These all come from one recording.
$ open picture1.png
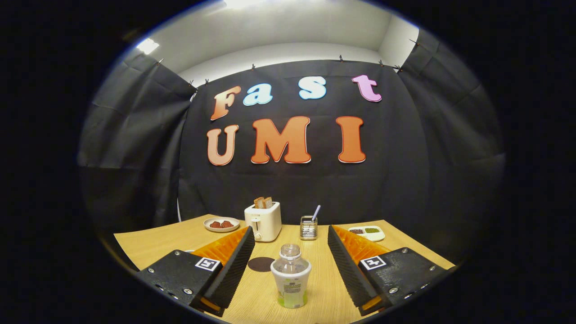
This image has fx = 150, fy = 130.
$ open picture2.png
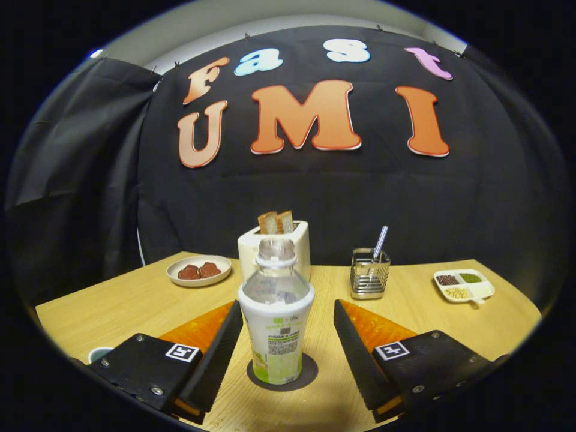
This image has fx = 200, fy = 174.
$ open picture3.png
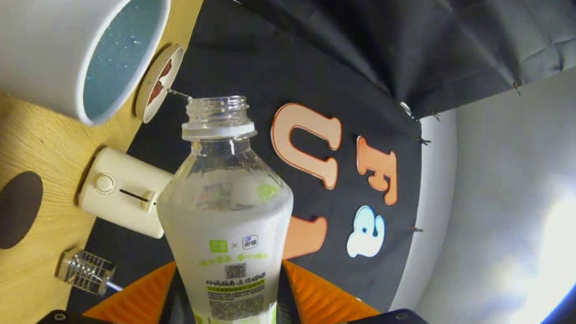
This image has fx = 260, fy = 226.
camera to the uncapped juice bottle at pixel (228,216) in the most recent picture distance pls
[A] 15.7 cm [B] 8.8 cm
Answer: B
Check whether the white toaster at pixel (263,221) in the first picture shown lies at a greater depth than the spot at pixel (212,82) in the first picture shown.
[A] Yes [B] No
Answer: B
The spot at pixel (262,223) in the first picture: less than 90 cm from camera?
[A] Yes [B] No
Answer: A
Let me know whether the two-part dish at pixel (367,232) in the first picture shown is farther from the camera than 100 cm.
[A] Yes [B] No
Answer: B
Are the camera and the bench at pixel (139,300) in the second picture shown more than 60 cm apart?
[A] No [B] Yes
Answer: A
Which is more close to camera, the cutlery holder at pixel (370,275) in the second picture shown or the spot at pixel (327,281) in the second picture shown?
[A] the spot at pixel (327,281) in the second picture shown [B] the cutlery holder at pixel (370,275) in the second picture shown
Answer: B
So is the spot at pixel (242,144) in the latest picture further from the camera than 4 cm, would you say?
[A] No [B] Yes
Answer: B
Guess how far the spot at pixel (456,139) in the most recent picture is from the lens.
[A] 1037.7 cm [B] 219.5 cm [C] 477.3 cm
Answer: B
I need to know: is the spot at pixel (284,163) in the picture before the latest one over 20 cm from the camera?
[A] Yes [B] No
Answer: A
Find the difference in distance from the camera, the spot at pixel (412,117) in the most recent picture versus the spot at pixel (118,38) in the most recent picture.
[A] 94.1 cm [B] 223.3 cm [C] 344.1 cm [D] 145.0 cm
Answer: D
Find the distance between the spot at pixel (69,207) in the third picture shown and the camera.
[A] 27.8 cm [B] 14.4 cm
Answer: A
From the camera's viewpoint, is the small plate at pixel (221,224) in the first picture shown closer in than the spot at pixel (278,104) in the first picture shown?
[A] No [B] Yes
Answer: B
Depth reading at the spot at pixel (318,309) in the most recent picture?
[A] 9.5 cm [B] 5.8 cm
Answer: A
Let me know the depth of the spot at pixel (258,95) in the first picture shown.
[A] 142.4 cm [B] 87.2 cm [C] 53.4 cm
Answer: B
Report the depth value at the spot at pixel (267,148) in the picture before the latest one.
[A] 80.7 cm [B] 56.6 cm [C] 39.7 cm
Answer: B
